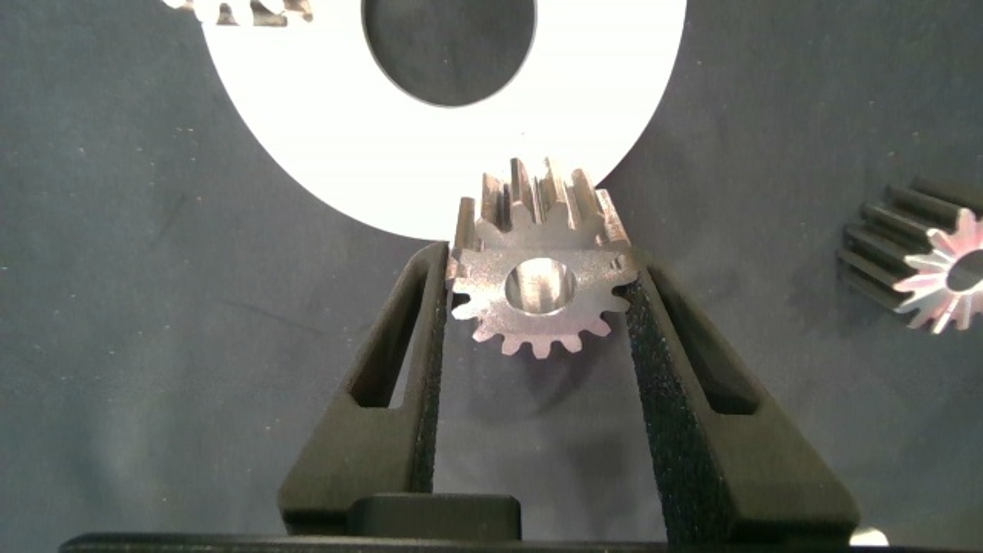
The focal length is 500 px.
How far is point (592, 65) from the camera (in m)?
0.153
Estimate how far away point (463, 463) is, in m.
0.227
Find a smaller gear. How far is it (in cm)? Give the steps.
Location: (913, 251)
Edge pixels: (910, 188), (910, 326)
Size in the image = 326 - 188 = 138 px
Real size: about 5.0 cm
Distance = focal length * real size / size in the image = 500 * 5.0 / 138 = 18.1 cm
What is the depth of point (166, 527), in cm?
22.9
